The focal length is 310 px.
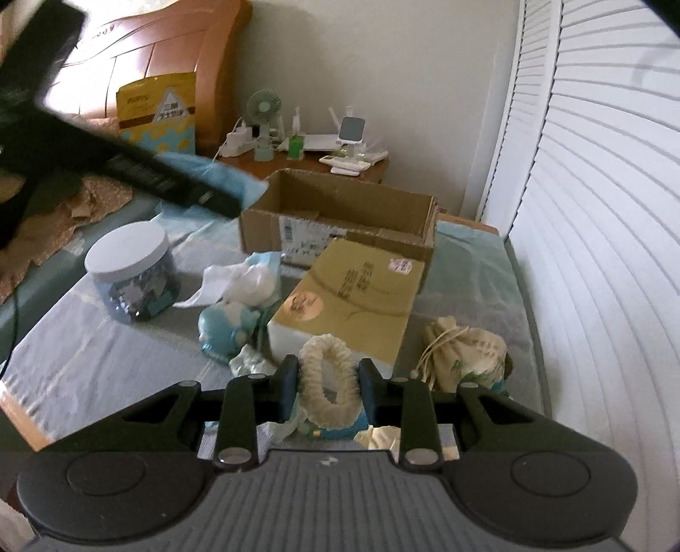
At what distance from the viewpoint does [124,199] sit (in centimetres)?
68.1

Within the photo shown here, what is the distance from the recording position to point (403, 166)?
0.97m

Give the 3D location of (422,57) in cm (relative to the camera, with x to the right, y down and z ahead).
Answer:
(28.1, -70.9, 73.3)

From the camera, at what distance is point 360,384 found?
12.3cm

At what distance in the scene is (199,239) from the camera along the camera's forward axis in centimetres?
41.5

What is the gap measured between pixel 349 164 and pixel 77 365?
74.1 cm

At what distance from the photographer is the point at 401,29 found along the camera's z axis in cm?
69.1

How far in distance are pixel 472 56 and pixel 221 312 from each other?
98.2cm

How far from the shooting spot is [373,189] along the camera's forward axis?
16.36 inches

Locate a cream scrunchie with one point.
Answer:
[327,382]

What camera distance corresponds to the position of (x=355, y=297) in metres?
0.25

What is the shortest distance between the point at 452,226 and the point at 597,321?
305 millimetres

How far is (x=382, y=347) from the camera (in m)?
0.21

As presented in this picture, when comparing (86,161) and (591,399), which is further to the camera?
(591,399)

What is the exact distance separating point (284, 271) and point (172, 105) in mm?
765

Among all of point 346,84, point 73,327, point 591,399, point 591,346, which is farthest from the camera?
point 346,84

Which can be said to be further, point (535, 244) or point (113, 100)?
point (113, 100)

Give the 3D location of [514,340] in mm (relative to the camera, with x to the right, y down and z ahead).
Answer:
(195, 50, 291)
